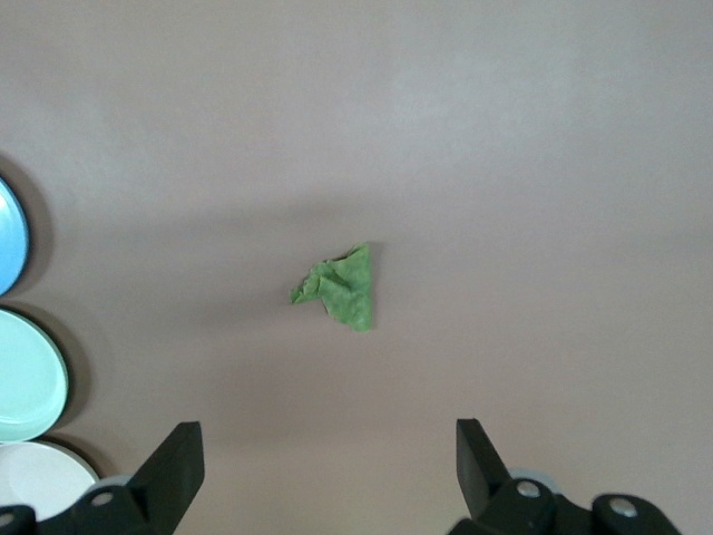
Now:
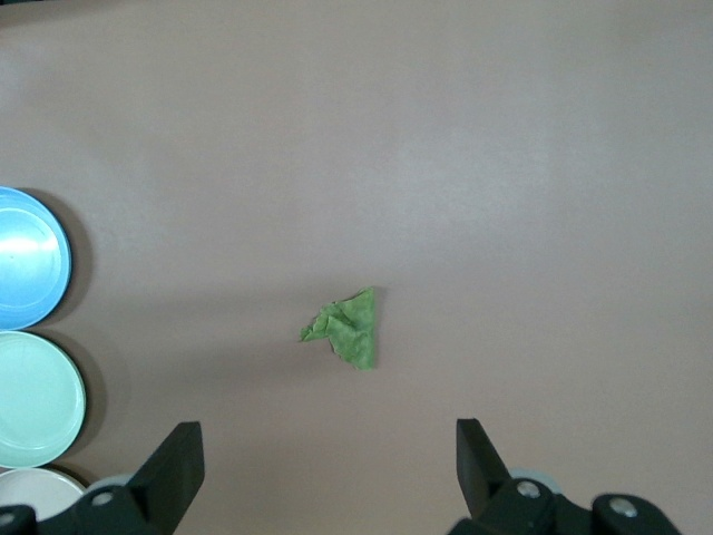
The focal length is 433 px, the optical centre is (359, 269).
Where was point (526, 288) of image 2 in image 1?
[539, 238]
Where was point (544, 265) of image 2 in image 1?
[560, 212]
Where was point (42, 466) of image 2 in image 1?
[32, 439]
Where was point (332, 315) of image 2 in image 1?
[324, 276]
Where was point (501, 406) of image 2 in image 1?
[509, 363]
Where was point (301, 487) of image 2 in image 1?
[301, 449]
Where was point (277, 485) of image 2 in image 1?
[277, 448]
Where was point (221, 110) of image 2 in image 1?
[178, 38]
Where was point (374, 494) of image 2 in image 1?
[377, 453]
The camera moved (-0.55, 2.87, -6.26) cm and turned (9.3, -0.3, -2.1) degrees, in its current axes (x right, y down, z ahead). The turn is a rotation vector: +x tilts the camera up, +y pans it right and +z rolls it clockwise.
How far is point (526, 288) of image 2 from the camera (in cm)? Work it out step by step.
Match in image 1: (539, 238)
Lens distortion: small
With the camera's turn undone = (539, 238) rotated by (-9.3, 0.3, 2.1) degrees = (542, 315)
Disparity in y = 315 - 288 = 27 px
Pixels from centre = 315 - 269 = 46 px
Depth = (focal length × move down - pixels from centre × move ahead) / disparity = (433 × 2.87 - 46 × (-6.26)) / 27 = (1242.71 - (-287.96)) / 27 = 1530.67 / 27 = 56.7 cm
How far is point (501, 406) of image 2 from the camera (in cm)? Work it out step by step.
Match in image 1: (509, 363)
Lens distortion: small
With the camera's turn undone = (509, 363) rotated by (-9.3, 0.3, 2.1) degrees = (514, 446)
Disparity in y = 446 - 406 = 40 px
Pixels from centre = 446 - 269 = 177 px
Depth = (focal length × move down - pixels from centre × move ahead) / disparity = (433 × 2.87 - 177 × (-6.26)) / 40 = (1242.71 - (-1108.02)) / 40 = 2350.73 / 40 = 58.8 cm
